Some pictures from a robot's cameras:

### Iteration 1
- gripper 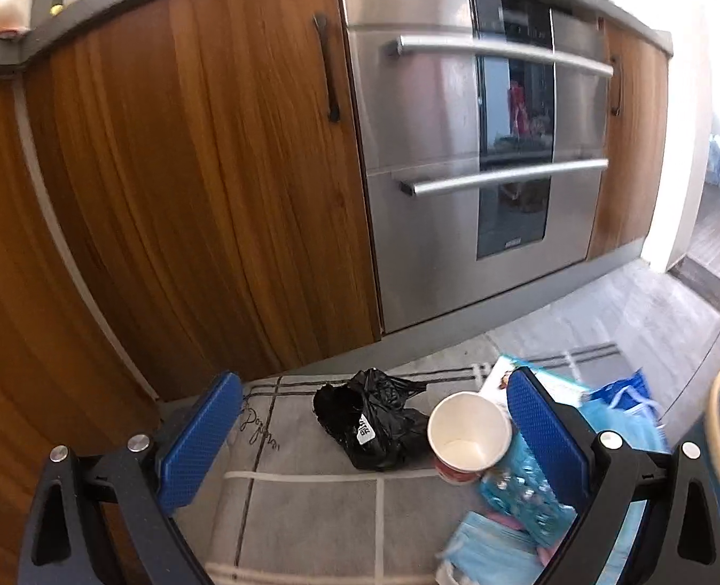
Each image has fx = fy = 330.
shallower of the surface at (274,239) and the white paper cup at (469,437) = the white paper cup at (469,437)

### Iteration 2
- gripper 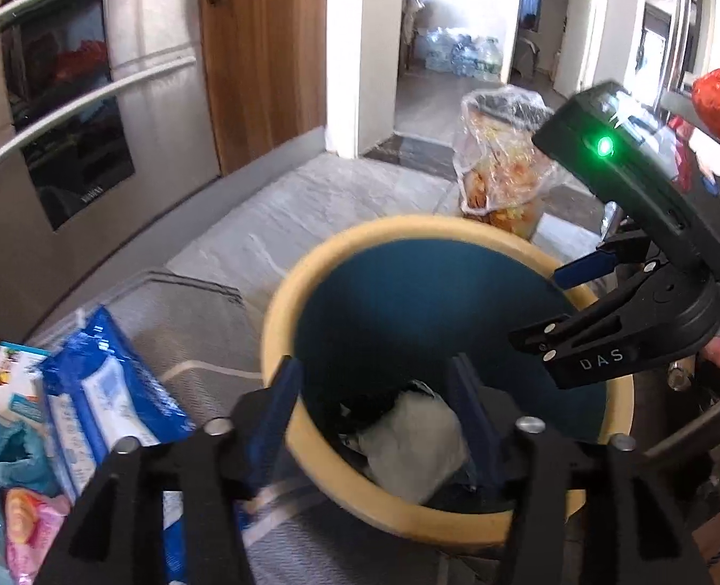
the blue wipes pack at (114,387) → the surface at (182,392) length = 2.0 inches
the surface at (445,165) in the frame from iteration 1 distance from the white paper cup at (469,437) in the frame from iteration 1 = 15.7 inches
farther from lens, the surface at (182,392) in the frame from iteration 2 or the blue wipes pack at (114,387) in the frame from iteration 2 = the surface at (182,392) in the frame from iteration 2
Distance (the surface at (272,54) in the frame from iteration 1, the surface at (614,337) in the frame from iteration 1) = 36.1 inches
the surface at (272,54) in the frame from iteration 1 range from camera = 12.6 inches
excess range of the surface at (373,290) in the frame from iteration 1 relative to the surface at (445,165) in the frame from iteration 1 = 3.5 inches
